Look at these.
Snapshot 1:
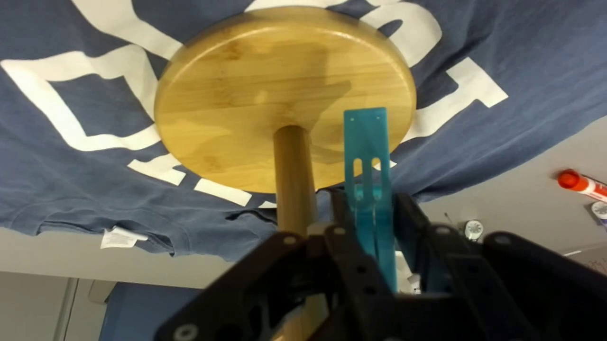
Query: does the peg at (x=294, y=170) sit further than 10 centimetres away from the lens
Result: yes
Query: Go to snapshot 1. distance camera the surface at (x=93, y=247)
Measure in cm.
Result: 38.8 centimetres
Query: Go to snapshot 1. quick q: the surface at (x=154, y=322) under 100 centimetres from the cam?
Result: yes
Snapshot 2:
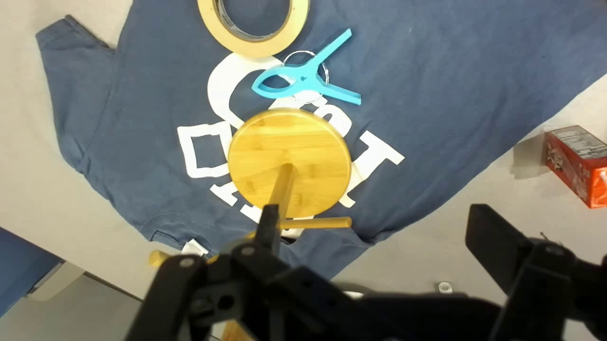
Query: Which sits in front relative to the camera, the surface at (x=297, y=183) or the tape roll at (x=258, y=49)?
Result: the tape roll at (x=258, y=49)
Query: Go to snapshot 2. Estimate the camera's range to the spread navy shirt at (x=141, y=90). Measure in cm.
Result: 43.2 centimetres
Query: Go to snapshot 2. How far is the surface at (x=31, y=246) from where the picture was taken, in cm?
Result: 69.8 centimetres
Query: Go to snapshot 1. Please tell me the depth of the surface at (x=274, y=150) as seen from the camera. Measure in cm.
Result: 23.7 centimetres
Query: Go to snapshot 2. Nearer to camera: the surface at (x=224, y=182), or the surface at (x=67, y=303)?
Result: the surface at (x=224, y=182)
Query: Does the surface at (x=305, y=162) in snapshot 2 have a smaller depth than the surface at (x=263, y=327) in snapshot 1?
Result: no
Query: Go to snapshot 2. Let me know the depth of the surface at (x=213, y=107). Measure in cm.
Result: 43.0 centimetres
